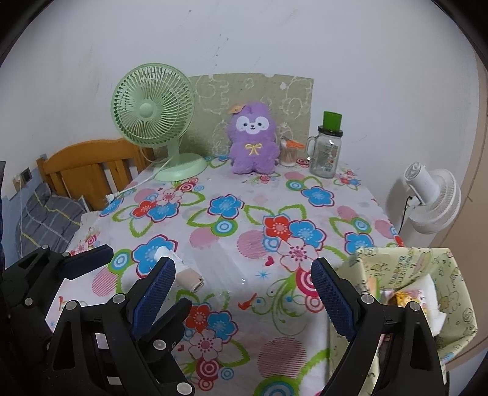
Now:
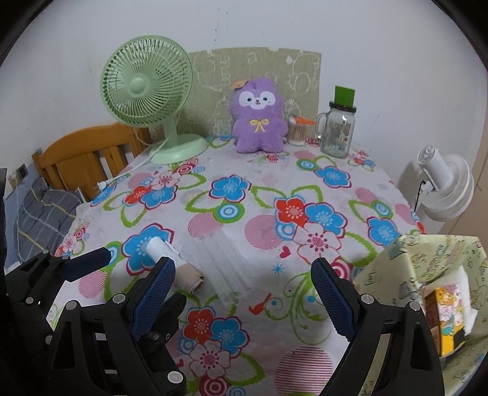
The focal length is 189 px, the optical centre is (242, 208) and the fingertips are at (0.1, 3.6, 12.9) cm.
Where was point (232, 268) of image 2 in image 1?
[225, 273]
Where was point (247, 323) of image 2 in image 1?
[236, 317]
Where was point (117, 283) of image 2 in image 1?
[128, 284]
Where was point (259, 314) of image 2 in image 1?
[246, 309]
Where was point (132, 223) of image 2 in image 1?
[140, 234]
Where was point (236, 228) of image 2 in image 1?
[230, 241]
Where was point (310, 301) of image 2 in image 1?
[289, 301]
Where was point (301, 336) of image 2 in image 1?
[280, 328]
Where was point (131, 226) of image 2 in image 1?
[140, 236]
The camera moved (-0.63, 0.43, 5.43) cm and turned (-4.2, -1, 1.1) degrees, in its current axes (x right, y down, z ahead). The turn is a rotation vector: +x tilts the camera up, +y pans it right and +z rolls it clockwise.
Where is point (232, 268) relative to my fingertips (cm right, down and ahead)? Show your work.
Same point in image 1: (225, 273)
Lens distortion: too large to triangulate
Depth ≈ 21.9 cm
Right of the camera ≈ -1.2 cm
Down from the camera ≈ 7.2 cm
From the fingertips = (right, down, depth) - fingertips = (-1.2, 7.2, 21.9) - (0.1, 3.6, 12.9) = (-1.3, 3.6, 9.0) cm
Between the fingers? no
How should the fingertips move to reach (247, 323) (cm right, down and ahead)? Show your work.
Same point in image 1: (236, 317)
Lens distortion: noticeable, but triangulation still works here
Without the rotation = (236, 317) rotated by (4.2, 1, -1.1) degrees = (241, 299)
Disparity in y = 299 - 323 = -24 px
Pixels from centre = 299 - 208 = 91 px
Depth = (focal length × move down - pixels from centre × move ahead) / disparity = (189 × 0.43 - 91 × 5.43) / (-24) = (81.27 - 494.13) / (-24) = -412.86 / (-24) = 17.2 cm
Right of the camera ≈ 0.5 cm
Down from the camera ≈ 12.1 cm
From the fingertips = (right, down, depth) - fingertips = (0.5, 12.1, 17.2) - (0.1, 3.6, 12.9) = (0.4, 8.5, 4.3) cm
Between the fingers? no
